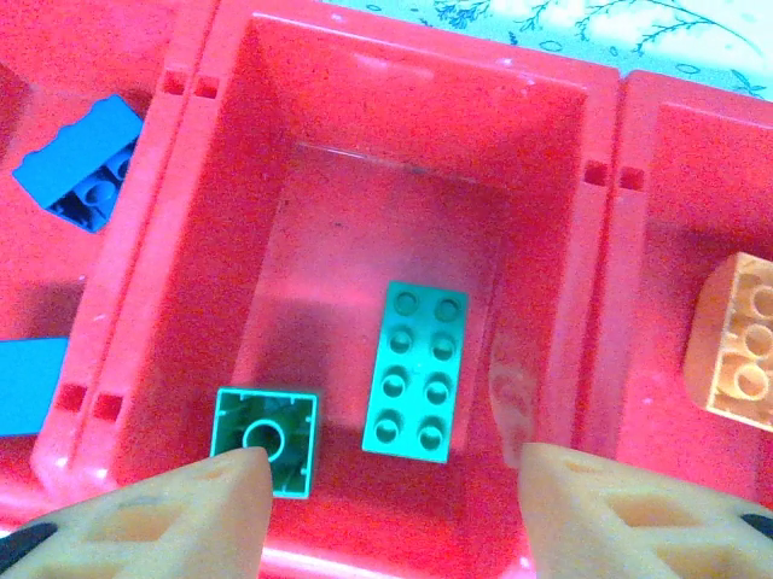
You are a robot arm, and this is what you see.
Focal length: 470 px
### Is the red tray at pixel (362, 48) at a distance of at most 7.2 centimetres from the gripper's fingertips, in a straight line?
no

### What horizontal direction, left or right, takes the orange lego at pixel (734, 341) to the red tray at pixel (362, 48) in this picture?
left

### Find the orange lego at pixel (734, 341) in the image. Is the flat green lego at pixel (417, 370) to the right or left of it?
left

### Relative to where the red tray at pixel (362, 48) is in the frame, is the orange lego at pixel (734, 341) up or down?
down

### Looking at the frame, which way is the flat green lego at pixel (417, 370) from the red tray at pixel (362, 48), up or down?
down

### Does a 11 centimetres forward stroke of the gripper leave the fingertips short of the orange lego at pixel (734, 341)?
no

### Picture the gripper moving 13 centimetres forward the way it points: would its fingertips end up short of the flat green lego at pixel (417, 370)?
no

